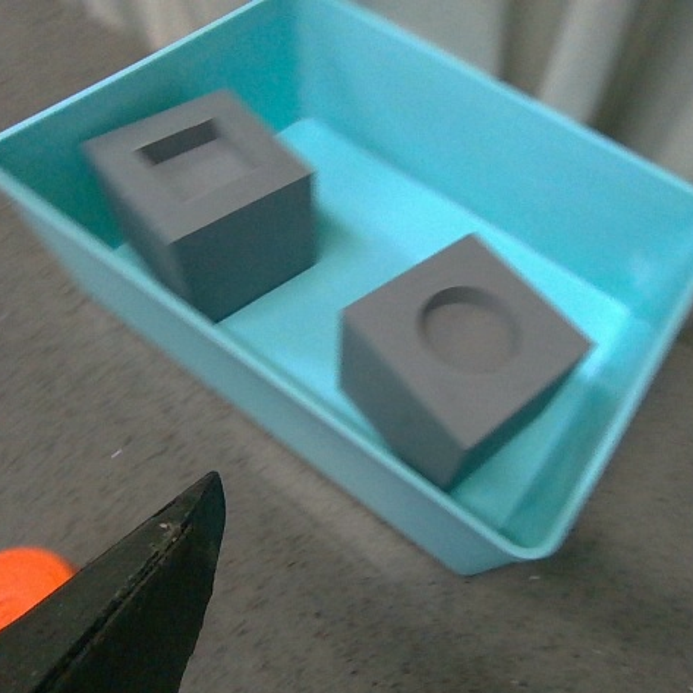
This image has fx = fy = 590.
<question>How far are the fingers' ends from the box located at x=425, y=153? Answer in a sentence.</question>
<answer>From the fingertips, the distance to the box located at x=425, y=153 comes to 32.5 centimetres.</answer>
